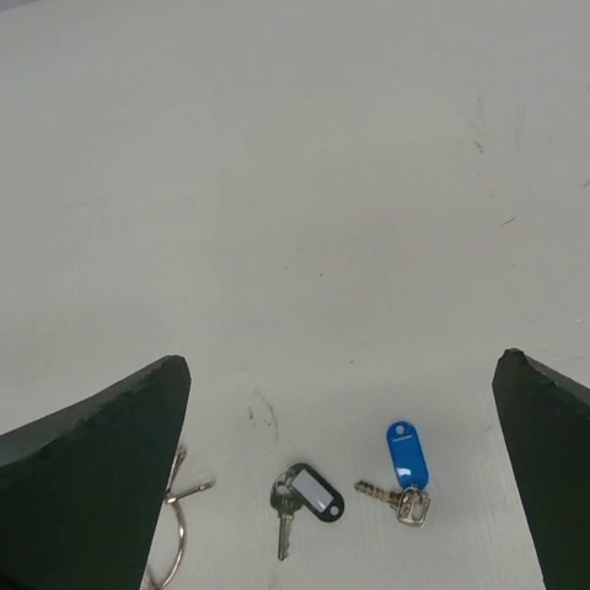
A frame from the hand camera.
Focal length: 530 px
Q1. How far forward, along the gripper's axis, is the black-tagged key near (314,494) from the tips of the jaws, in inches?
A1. About 2.0 in.

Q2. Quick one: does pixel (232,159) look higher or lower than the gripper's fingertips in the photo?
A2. In the photo, pixel (232,159) appears higher than the gripper's fingertips.

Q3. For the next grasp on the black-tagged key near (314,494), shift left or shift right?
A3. The answer is left.

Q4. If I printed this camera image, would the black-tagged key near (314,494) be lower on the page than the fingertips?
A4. Yes.

